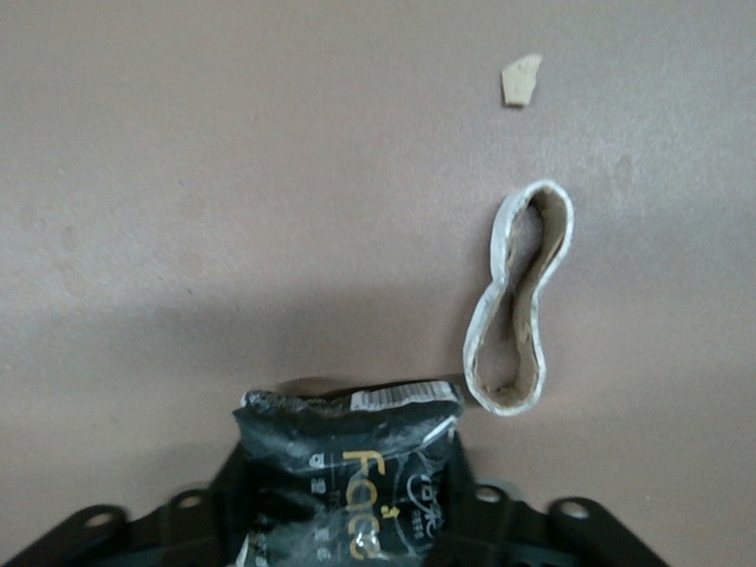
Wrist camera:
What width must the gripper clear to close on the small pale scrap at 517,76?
0.4 in
